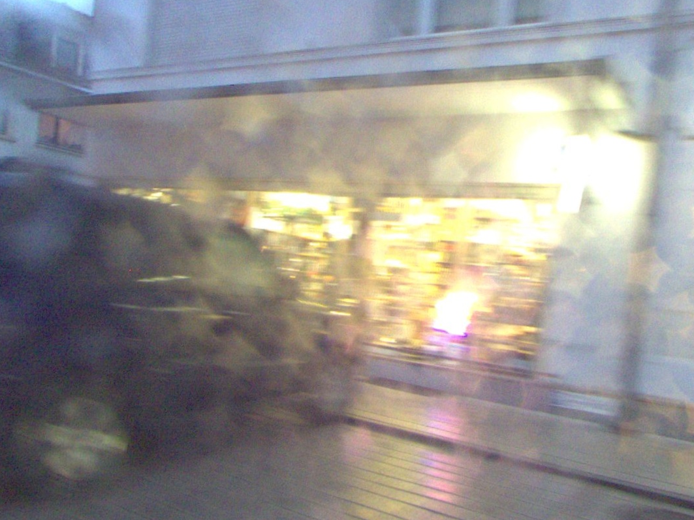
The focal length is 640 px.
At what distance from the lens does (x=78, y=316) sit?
147 inches

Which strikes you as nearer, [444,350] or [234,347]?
[234,347]

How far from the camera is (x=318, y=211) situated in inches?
466

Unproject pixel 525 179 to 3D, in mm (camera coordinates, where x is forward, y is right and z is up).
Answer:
(7941, 2235, 972)

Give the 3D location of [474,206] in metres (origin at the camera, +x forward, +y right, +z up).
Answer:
(8.72, 1.75, 0.70)

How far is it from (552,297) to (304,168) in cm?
420

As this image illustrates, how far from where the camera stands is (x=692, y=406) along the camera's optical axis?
662 centimetres

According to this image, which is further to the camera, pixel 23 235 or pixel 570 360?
pixel 570 360

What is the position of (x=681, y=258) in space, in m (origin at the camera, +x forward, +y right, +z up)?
(6.89, 3.71, 0.02)

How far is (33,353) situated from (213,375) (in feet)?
4.53

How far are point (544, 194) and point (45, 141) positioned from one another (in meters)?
20.6

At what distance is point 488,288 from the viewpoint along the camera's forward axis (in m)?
8.29

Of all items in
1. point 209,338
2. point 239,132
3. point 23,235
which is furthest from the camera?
point 239,132

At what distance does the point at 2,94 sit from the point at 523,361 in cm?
2062

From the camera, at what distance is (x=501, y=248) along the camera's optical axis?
848 centimetres

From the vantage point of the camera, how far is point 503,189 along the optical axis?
8.10m

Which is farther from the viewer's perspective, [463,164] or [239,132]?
[239,132]

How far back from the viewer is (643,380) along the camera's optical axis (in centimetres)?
698

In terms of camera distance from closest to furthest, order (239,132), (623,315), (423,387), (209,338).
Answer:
(209,338), (623,315), (423,387), (239,132)

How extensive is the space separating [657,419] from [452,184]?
12.2 feet

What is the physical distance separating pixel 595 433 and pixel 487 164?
3459mm

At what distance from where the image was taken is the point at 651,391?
22.7 ft

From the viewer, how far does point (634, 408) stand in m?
6.84
